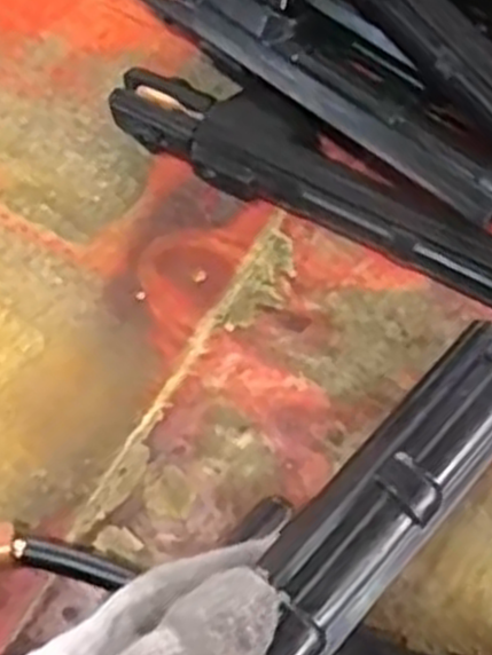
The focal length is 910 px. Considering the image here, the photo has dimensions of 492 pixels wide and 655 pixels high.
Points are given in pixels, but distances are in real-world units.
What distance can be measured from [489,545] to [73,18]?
301 millimetres

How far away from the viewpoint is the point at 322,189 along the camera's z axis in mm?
371

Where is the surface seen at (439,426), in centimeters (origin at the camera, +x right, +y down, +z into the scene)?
(5.7, 2.9, 26.6)

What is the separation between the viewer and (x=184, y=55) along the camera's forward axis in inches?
16.43

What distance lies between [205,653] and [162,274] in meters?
0.197

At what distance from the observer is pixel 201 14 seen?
0.387 m

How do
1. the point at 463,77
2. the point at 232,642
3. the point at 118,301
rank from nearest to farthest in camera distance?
the point at 232,642, the point at 463,77, the point at 118,301

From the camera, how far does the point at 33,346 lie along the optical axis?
0.395m

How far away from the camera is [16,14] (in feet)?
1.427

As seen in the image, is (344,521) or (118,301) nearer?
(344,521)

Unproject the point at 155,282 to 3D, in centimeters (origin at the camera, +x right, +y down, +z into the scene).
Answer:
(-3.8, -2.0, 39.4)

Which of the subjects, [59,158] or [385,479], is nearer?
[385,479]

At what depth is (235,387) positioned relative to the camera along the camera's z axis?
38.0 cm

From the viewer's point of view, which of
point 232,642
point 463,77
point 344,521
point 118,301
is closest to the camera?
point 232,642

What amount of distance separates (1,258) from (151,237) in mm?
65

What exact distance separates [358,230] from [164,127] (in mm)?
95

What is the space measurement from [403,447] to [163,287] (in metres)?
0.162

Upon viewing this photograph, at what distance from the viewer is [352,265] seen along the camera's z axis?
0.389 metres

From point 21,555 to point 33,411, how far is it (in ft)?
0.193

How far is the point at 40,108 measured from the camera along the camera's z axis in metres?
0.420

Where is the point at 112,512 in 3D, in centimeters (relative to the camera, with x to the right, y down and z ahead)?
(-5.2, 7.3, 37.4)

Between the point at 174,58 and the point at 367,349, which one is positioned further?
the point at 174,58

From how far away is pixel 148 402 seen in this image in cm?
38.2
